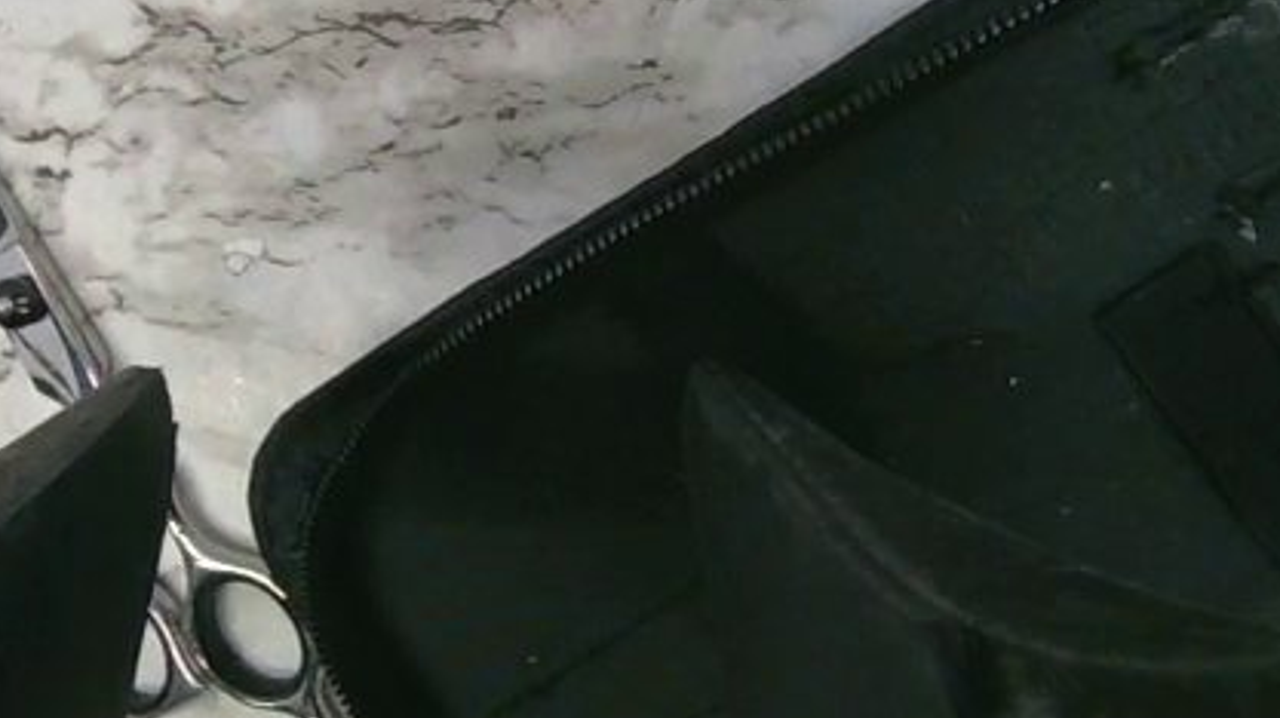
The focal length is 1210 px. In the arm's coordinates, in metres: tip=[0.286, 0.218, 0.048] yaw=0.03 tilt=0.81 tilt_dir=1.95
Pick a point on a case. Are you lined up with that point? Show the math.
Case: pixel (1082, 197)
Spot straight below the gripper: (465, 367)
Gap right in the picture ≈ 0.075 m
Gap up in the picture ≈ 0.024 m
Picture right, in the arm's axes = (cos(yaw), sin(yaw)) = (cos(0.03), sin(0.03)) = (1.000, 0.030)
Picture up, in the arm's axes = (-sin(yaw), cos(yaw)) = (-0.030, 1.000)
Move = gap right × picture right + gap up × picture up = 0.075 × (1.000, 0.030) + 0.024 × (-0.030, 1.000) = (0.074, 0.026) m
New position = tip + move = (0.286, 0.218) + (0.074, 0.026) = (0.360, 0.244) m
Length of the move = √(0.074² + 0.026²) = 0.078 m
Lined up (within 0.02 m)? 0.078 ≥ 0.02, so no
